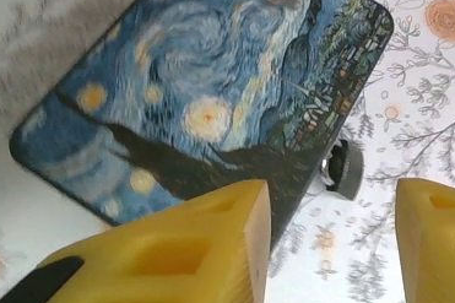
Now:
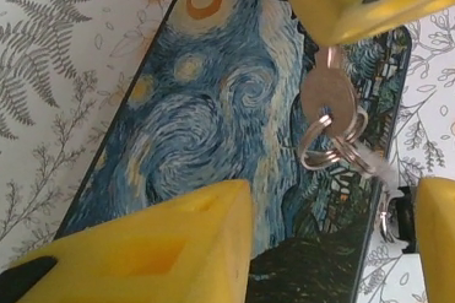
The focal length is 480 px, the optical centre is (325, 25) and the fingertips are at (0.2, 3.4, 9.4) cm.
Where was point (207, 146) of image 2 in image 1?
[211, 53]
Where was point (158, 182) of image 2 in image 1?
[162, 67]
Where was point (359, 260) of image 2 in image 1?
[310, 177]
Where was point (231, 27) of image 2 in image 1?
out of view
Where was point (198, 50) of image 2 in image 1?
out of view
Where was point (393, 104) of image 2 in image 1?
[366, 72]
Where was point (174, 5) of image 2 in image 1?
out of view
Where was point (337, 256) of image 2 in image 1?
[295, 169]
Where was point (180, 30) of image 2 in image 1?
out of view
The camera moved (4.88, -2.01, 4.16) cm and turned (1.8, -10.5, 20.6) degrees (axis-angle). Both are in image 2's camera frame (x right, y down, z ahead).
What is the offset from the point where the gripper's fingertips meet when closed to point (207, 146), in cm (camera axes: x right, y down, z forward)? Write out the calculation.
In image 1: (211, 53)
Lens distortion: small
With the camera's turn undone = (211, 53) rotated by (-1.8, 10.5, -20.6) degrees = (318, 89)
Shift in x = 318 - 207 = 111 px
Pixels from centre = 318 - 325 = -7 px
Depth = (focal length × move right - pixels from centre × move ahead) / shift = (480 × 4.88 - (-7) × 4.16) / 111 = (2342.4 - (-29.12)) / 111 = 2371.52 / 111 = 21.4 cm
Right of the camera = (x - centre x) × depth / focal length = (207 - 325) × 21.4 / 480 = -5.3 cm
Down from the camera = (y - centre y) × depth / focal length = (146 - 25) × 21.4 / 480 = 5.4 cm
From the fingertips = (right, down, depth) - fingertips = (-5.3, 5.4, 21.4) - (0.2, 3.4, 9.4) = (-5.5, 2.0, 12.0) cm
Would closing now pinch that exact spot? no
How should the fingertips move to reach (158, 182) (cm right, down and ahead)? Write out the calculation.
In image 1: (162, 67)
Lens distortion: small
With the camera's turn undone = (162, 67) rotated by (-1.8, 10.5, -20.6) degrees = (280, 118)
Shift in x = 280 - 158 = 122 px
Pixels from centre = 280 - 325 = -45 px
Depth = (focal length × move right - pixels from centre × move ahead) / shift = (480 × 4.88 - (-45) × 4.16) / 122 = (2342.4 - (-187.2)) / 122 = 2529.6 / 122 = 20.7 cm
Right of the camera = (x - centre x) × depth / focal length = (158 - 325) × 20.7 / 480 = -7.2 cm
Down from the camera = (y - centre y) × depth / focal length = (182 - 25) × 20.7 / 480 = 6.8 cm
From the fingertips = (right, down, depth) - fingertips = (-7.2, 6.8, 20.7) - (0.2, 3.4, 9.4) = (-7.4, 3.4, 11.3) cm
Would closing now pinch that exact spot? no
